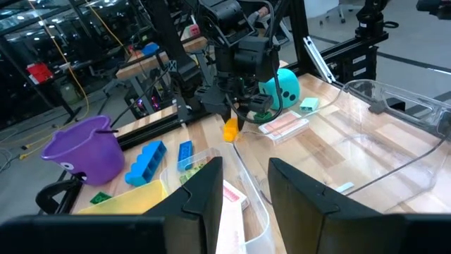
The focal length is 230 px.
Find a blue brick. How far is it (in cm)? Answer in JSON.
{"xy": [139, 176], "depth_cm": 50.6}
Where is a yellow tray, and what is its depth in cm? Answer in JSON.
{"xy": [132, 203], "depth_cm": 41.7}
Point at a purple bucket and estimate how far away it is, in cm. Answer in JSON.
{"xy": [83, 149], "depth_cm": 50.1}
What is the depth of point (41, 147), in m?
3.464
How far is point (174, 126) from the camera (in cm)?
69.8
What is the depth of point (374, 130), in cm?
42.5
